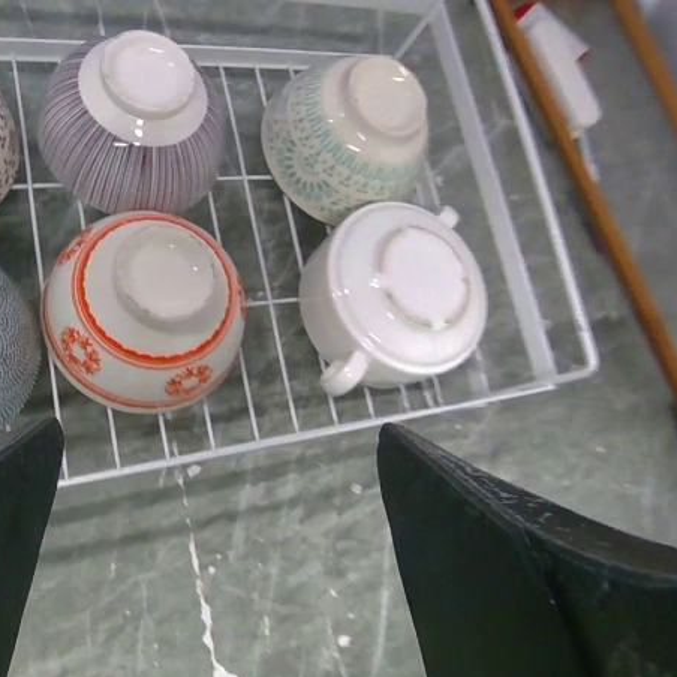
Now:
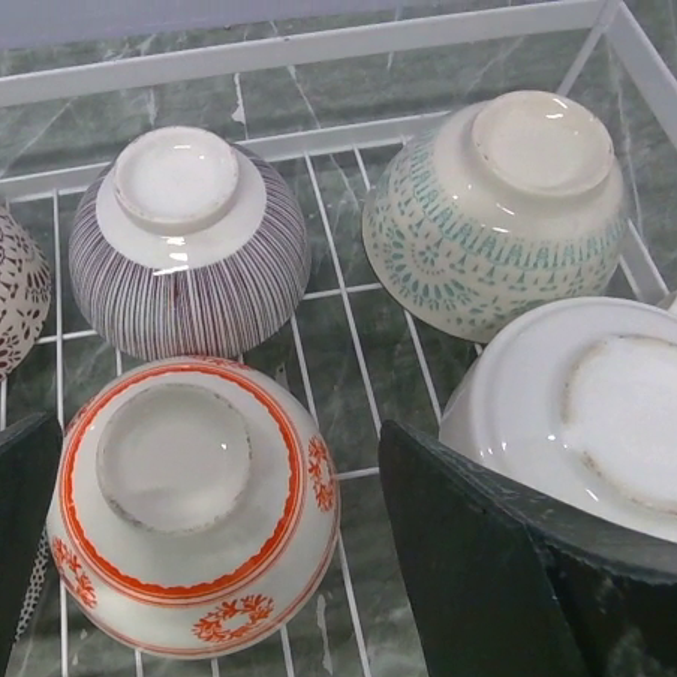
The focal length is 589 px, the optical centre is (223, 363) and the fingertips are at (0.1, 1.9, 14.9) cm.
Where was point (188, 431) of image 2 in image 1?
[174, 258]
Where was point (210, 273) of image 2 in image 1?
[169, 151]
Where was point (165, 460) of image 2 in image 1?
[158, 274]
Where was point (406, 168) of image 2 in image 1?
[301, 95]
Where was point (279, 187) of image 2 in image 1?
[212, 92]
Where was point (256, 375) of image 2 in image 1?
[203, 230]
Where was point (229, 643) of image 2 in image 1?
[181, 399]
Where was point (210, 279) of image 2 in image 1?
[168, 155]
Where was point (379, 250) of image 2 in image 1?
[274, 152]
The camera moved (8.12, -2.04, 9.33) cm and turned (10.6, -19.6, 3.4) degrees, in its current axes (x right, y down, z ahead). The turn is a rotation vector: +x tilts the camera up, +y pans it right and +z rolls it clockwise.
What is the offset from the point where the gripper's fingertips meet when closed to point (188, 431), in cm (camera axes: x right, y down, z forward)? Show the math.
In image 1: (174, 258)
Lens distortion: small
With the camera's turn undone = (174, 258) rotated by (-10.6, 19.6, -3.4) degrees = (376, 365)
Shift in x = 376 - 188 = 188 px
Pixels from centre = 376 - 223 = 153 px
Depth = (focal length * move right - pixels from centre * move ahead) / shift = (589 * 8.12 - 153 * 9.33) / 188 = (4782.68 - 1427.49) / 188 = 3355.19 / 188 = 17.8 cm
Right of the camera = (x - centre x) * depth / focal length = (188 - 223) * 17.8 / 589 = -1.1 cm
Down from the camera = (y - centre y) * depth / focal length = (431 - 363) * 17.8 / 589 = 2.1 cm
Offset = (right, down, depth) - fingertips = (-1.1, 2.1, 17.8) - (0.1, 1.9, 14.9) = (-1.2, 0.2, 2.9) cm
Between the fingers? no
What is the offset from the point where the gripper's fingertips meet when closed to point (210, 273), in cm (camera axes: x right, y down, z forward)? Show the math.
In image 1: (169, 151)
Lens distortion: small
With the camera's turn undone = (169, 151) rotated by (-10.6, 19.6, -3.4) degrees = (363, 262)
Shift in x = 363 - 210 = 153 px
Pixels from centre = 363 - 223 = 140 px
Depth = (focal length * move right - pixels from centre * move ahead) / shift = (589 * 8.12 - 140 * 9.33) / 153 = (4782.68 - 1306.2) / 153 = 3476.48 / 153 = 22.7 cm
Right of the camera = (x - centre x) * depth / focal length = (210 - 223) * 22.7 / 589 = -0.5 cm
Down from the camera = (y - centre y) * depth / focal length = (273 - 363) * 22.7 / 589 = -3.5 cm
Offset = (right, down, depth) - fingertips = (-0.5, -3.5, 22.7) - (0.1, 1.9, 14.9) = (-0.6, -5.4, 7.8) cm
Between the fingers? no
